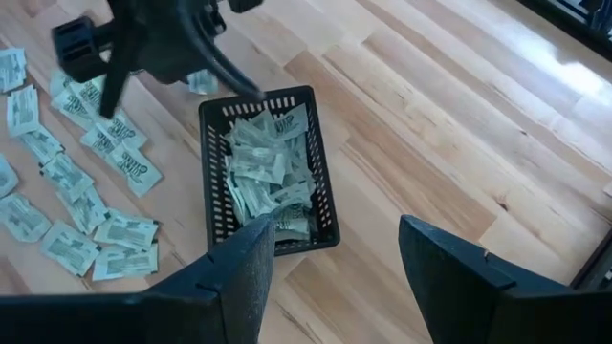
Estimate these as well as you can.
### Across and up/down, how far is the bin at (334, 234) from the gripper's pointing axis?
Right 0.9 cm; down 9.0 cm

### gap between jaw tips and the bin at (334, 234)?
About 16.6 cm

